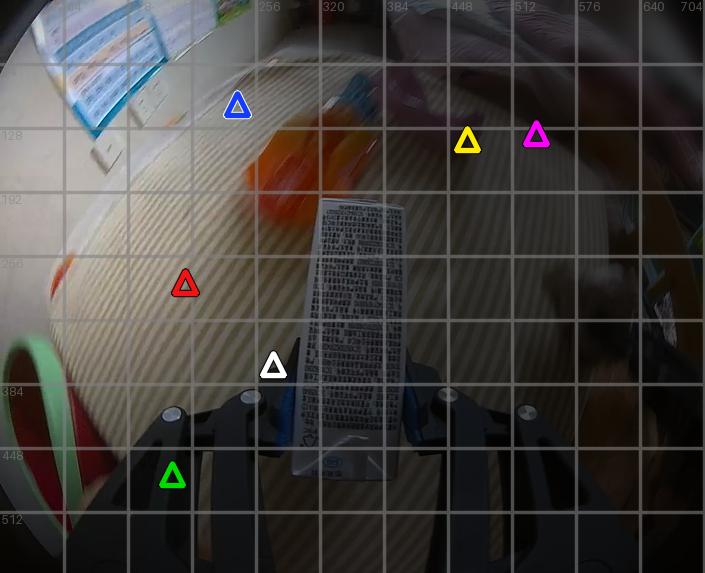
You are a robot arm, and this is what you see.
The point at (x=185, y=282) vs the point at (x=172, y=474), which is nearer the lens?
the point at (x=172, y=474)

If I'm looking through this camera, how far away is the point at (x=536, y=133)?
approximately 25.5 centimeters

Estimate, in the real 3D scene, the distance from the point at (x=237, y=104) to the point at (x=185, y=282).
approximately 22.8 centimeters

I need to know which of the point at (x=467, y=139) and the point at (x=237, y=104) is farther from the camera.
the point at (x=237, y=104)

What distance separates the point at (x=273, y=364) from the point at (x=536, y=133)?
approximately 38.8 centimeters

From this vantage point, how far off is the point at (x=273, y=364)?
approximately 15.5 centimeters

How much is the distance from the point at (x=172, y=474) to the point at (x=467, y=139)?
approximately 28.2 centimeters

